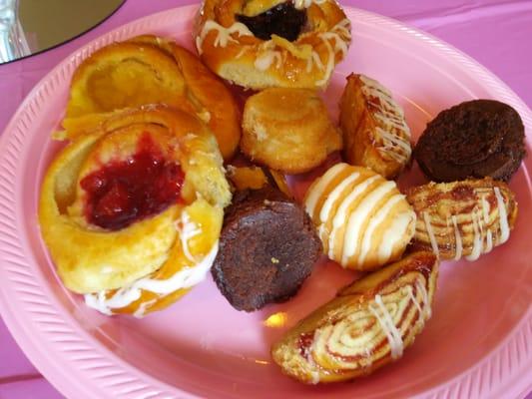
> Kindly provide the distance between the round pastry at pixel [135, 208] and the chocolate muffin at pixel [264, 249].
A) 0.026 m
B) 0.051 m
B
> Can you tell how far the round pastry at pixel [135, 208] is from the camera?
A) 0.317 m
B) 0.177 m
A
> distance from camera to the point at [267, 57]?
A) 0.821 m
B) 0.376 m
B
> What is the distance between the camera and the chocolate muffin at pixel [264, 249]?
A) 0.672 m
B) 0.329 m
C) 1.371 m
B
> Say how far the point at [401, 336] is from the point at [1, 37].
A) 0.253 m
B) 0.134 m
A
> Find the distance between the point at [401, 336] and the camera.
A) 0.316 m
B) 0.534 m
A
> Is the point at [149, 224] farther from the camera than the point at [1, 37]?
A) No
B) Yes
A
